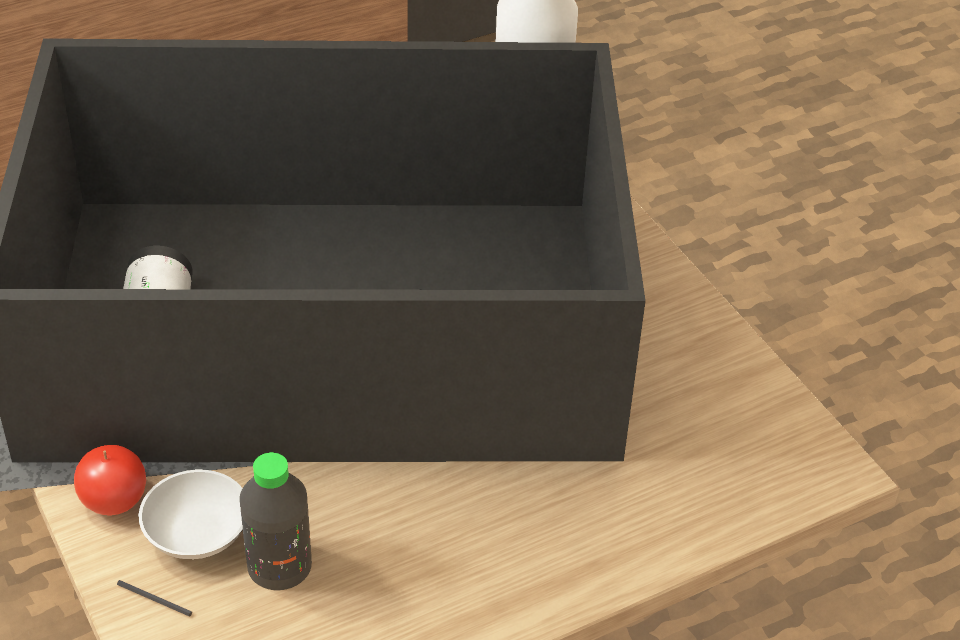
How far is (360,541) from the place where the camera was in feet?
5.097

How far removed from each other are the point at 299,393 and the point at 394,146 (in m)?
0.396

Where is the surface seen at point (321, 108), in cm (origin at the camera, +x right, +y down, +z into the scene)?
(-17.3, -23.1, 179.9)

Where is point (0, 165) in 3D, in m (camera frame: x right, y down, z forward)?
(-0.645, -0.208, 2.217)

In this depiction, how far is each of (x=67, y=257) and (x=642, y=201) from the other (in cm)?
136.7

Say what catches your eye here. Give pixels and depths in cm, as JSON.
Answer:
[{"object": "bowl", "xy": [192, 514], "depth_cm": 156.6}]

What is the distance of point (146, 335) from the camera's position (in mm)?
1494

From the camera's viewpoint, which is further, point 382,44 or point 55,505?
point 382,44

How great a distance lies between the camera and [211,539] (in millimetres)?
1545

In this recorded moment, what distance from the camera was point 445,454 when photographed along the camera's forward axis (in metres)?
1.619

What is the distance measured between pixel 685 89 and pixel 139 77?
1.621 metres

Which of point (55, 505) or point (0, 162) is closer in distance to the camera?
point (55, 505)

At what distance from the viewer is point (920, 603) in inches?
91.62

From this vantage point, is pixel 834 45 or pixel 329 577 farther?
pixel 834 45

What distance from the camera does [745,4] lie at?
3.400 metres

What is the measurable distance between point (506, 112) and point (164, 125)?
37.6cm

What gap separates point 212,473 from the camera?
1.568 m

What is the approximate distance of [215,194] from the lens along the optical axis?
1.880 m
